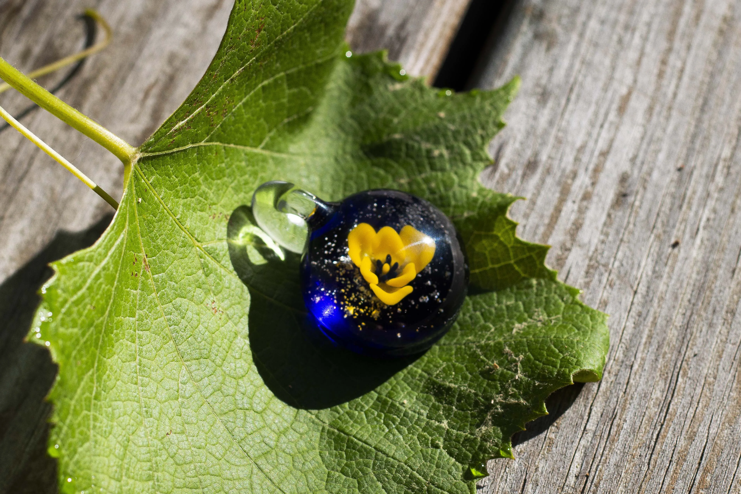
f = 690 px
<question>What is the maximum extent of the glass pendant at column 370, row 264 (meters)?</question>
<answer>0.034</answer>
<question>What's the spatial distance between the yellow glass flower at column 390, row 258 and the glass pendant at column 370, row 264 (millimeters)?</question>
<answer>3</answer>
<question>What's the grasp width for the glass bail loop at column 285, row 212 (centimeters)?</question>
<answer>1.0</answer>
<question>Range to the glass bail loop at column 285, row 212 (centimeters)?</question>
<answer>10.3</answer>
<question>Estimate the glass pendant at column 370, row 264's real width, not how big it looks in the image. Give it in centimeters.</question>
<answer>2.4</answer>
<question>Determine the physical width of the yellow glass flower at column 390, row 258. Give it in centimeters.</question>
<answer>1.1</answer>
